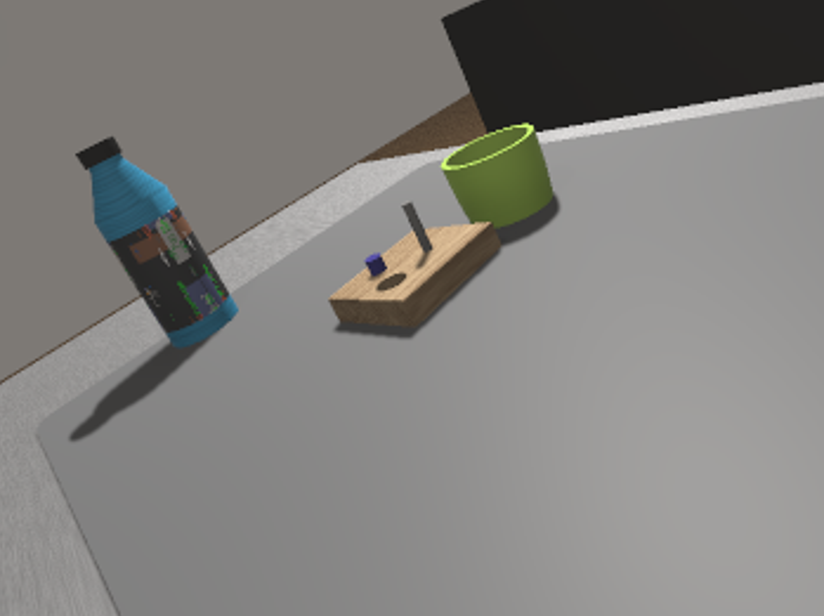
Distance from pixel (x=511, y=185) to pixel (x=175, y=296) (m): 0.260
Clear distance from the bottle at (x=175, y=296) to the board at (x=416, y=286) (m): 0.137
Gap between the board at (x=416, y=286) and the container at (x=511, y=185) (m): 0.023
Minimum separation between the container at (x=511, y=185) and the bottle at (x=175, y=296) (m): 0.200
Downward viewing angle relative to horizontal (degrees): 23
